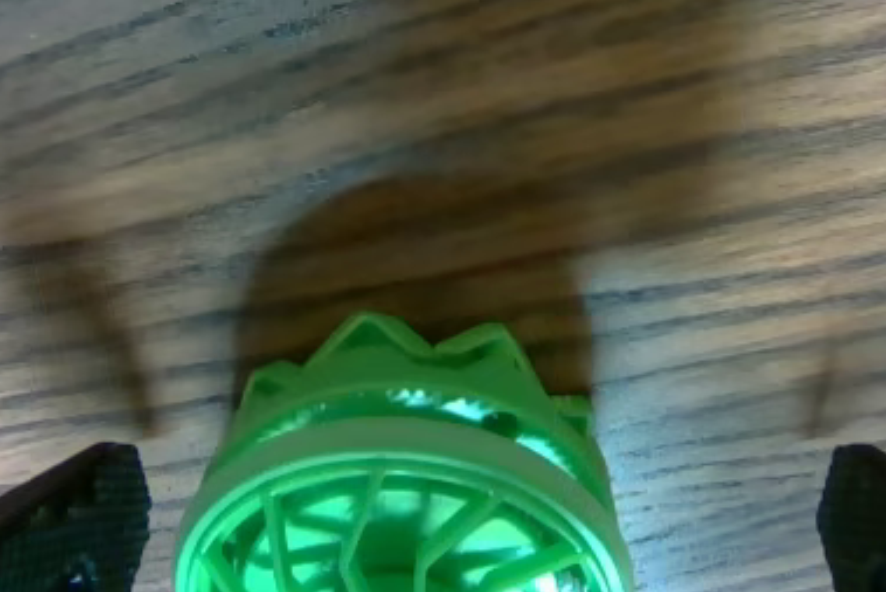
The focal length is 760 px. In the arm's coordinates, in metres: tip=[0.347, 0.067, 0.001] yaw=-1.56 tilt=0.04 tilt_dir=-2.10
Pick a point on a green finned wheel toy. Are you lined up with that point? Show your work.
Green finned wheel toy: pixel (403, 504)
Going straight down, the gripper lands at: (471, 488)
Error right in the picture: about -0.008 m
Error up in the picture: about 0.012 m (measured parallel to the ground, though from here the point appears below the landing spot)
Picture right, in the arm's axes = (cos(yaw), sin(yaw)) = (cos(-1.56), sin(-1.56)) = (0.011, -1.000)
Picture up, in the arm's axes = (-sin(yaw), cos(yaw)) = (1.000, 0.011)
Move = error right * picture right + error up * picture up = -0.008 * (0.011, -1.000) + 0.012 * (1.000, 0.011) = (0.012, 0.008) m
New position = tip + move = (0.347, 0.067) + (0.012, 0.008) = (0.359, 0.075) m
Distance to move = sqrt(0.012^2 + 0.008^2) = 0.014 m
Lined up (within 0.02 m)? 0.014 < 0.02, so yes
